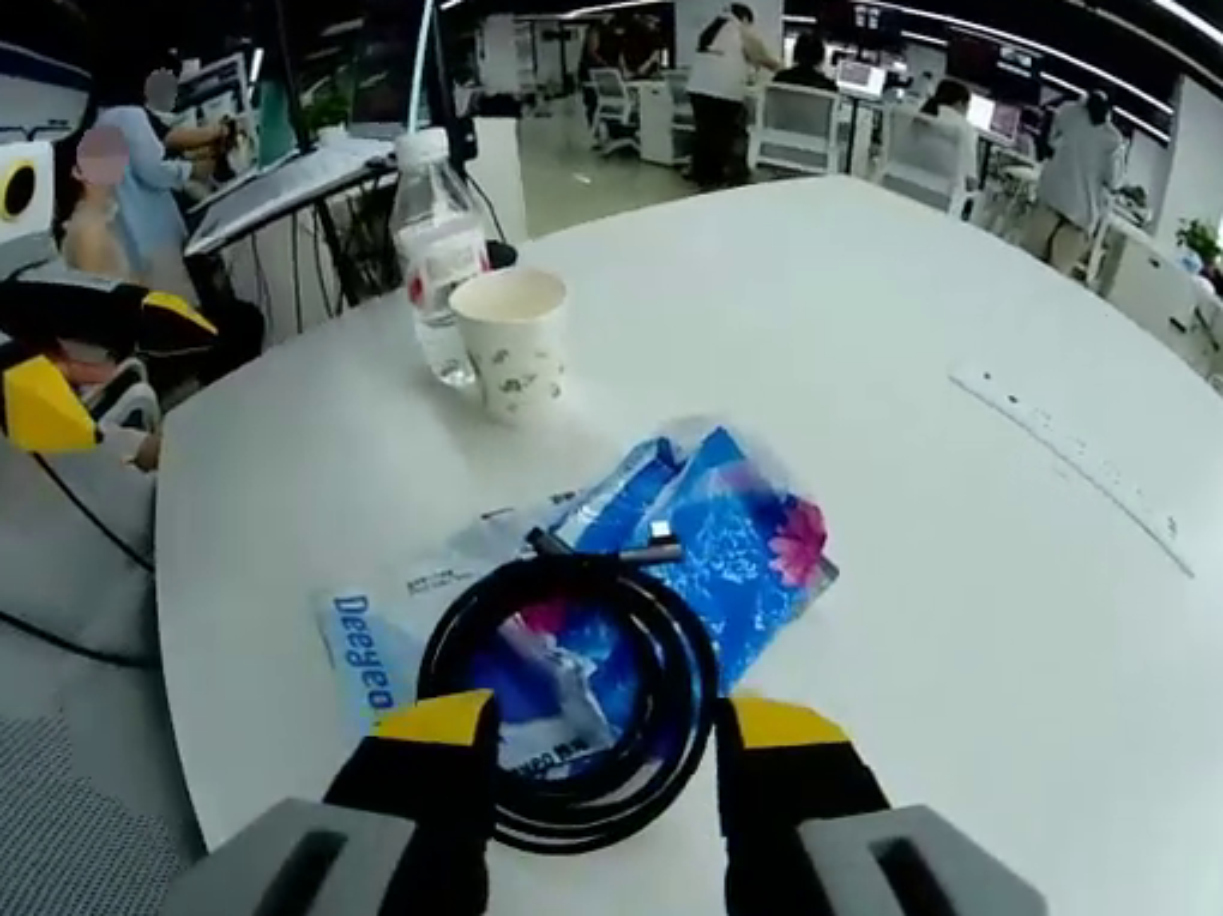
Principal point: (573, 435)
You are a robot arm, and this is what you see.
Provide the 3D position vector of the coil in the camera's frame, axes x right, y down, z forward, in cm.
(3.0, 6.4, 16.0)
x, y, z in cm of the cup relative to the camera (x right, y down, z forward)?
(-4.3, -6.2, 26.5)
